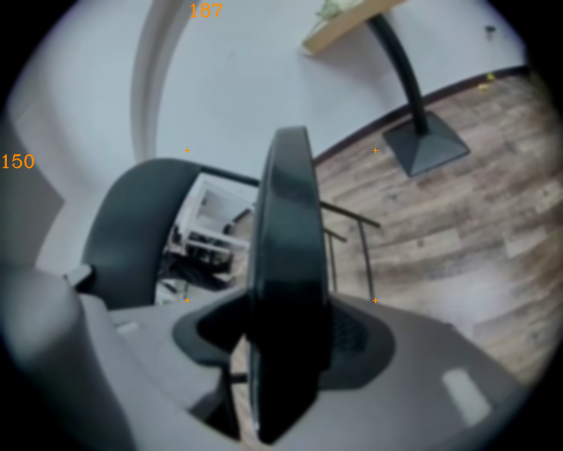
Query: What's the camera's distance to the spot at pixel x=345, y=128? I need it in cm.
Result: 76.1 cm
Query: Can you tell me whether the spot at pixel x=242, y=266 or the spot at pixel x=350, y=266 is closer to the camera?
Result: the spot at pixel x=350, y=266
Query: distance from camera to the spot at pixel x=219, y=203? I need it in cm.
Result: 176.7 cm
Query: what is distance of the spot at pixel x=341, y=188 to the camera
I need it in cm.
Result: 84.5 cm
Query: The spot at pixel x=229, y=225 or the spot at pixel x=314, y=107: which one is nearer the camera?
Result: the spot at pixel x=314, y=107
